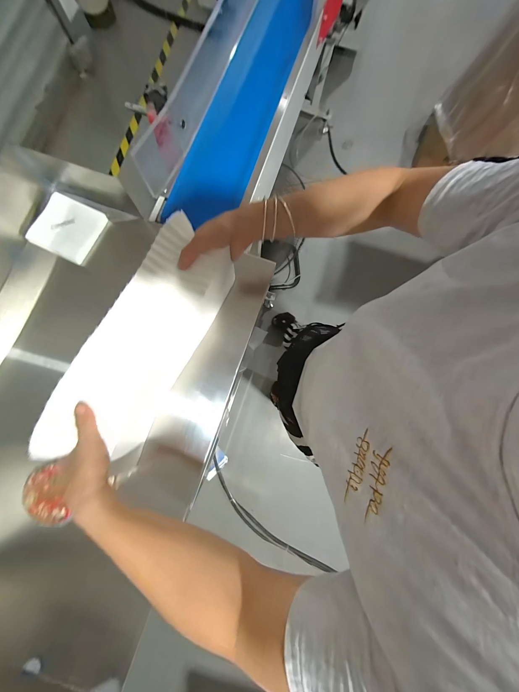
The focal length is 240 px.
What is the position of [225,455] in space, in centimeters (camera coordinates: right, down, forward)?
(-18.5, 59.7, 128.5)

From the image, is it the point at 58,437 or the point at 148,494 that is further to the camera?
the point at 148,494

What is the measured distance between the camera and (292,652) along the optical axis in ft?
0.586

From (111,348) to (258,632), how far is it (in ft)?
1.240

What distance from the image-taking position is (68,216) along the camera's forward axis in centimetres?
48.6

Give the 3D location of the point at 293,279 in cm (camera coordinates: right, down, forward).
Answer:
(20.4, -39.9, 140.0)

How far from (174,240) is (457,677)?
48.1cm

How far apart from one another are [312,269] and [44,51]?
6.554 ft

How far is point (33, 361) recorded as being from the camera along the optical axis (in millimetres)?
963

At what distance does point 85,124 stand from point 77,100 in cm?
12.2

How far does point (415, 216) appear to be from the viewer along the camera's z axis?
300mm

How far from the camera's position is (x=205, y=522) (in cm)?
121.2

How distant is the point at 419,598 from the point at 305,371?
33.9 cm

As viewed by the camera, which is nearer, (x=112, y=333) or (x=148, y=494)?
(x=112, y=333)

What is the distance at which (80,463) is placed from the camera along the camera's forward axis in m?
0.290

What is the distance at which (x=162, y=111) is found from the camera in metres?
0.461

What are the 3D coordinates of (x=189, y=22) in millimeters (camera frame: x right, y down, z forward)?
(-481, -2224, 1620)

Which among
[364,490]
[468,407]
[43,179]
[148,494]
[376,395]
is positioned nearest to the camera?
[468,407]

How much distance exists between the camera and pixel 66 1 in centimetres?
149.3

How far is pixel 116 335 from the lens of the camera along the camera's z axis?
37.3 cm

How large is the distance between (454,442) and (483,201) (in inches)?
8.23

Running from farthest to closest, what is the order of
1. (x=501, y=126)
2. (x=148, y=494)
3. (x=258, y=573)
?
(x=501, y=126) > (x=148, y=494) > (x=258, y=573)

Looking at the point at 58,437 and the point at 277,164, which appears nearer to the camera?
the point at 58,437
